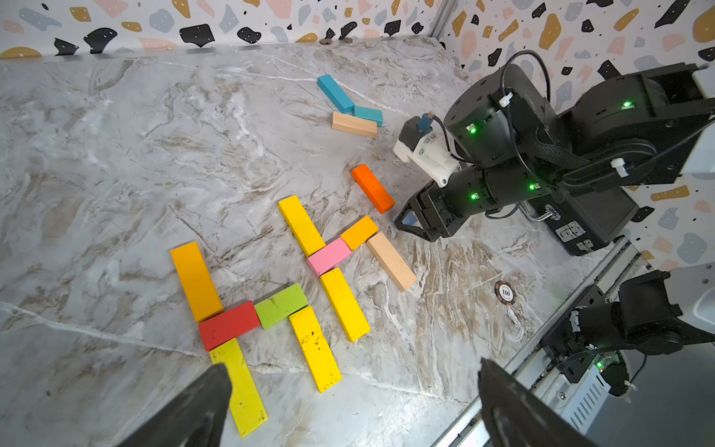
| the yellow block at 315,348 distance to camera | 30 cm |
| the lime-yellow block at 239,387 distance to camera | 27 cm |
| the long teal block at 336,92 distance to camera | 51 cm |
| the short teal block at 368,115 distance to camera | 51 cm |
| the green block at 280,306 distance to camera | 31 cm |
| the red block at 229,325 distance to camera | 29 cm |
